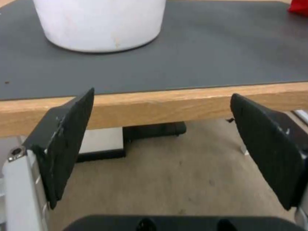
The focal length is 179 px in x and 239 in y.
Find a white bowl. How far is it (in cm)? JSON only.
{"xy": [100, 7], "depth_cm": 22.1}
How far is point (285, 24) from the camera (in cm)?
39.4
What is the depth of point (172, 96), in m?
0.192
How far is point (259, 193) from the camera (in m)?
1.019
